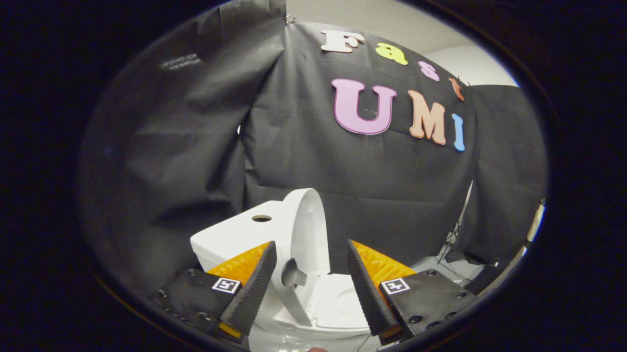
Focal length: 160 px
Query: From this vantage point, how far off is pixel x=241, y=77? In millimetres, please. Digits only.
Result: 383
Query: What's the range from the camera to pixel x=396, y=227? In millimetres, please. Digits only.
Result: 729
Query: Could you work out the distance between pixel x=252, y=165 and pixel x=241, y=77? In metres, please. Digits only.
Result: 0.390
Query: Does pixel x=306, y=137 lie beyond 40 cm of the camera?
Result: yes
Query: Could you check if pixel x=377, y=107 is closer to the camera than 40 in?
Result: yes
